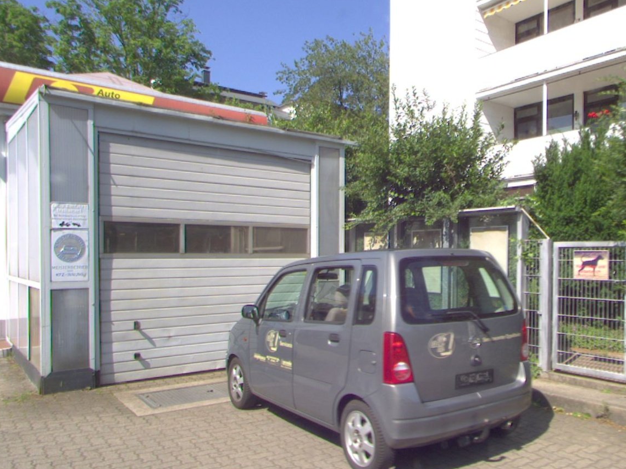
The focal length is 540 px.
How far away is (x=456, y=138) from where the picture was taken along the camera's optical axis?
7.31 m

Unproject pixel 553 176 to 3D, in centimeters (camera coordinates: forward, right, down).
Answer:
(774, 362, -86)

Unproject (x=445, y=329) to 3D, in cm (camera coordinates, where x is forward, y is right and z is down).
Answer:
(378, 96, 66)

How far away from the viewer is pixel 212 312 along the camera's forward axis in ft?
25.4

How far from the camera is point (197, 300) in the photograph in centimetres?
763

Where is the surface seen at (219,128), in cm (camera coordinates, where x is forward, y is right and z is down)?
(783, -126, -141)

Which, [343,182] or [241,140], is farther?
[343,182]

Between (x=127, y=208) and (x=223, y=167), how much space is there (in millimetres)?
1391

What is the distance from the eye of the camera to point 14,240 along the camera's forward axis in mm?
9828

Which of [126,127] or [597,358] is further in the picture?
[126,127]

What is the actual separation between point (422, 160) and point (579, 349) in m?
3.44

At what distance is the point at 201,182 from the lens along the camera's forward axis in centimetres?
770

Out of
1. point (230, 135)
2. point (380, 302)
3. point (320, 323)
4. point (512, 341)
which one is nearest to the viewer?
point (380, 302)

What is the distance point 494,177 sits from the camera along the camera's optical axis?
23.5ft

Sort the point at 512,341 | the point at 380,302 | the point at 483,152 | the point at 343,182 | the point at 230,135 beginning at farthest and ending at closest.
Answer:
the point at 343,182, the point at 230,135, the point at 483,152, the point at 512,341, the point at 380,302

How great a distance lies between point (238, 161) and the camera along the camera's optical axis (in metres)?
7.98

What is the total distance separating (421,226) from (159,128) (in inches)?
148

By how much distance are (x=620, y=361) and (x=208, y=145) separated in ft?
20.0

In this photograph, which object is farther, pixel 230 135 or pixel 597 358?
pixel 230 135

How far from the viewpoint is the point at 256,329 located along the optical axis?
5.43m

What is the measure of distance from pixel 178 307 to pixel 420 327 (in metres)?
4.59

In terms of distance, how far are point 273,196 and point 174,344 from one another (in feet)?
8.02

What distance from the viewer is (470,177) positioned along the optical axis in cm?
705
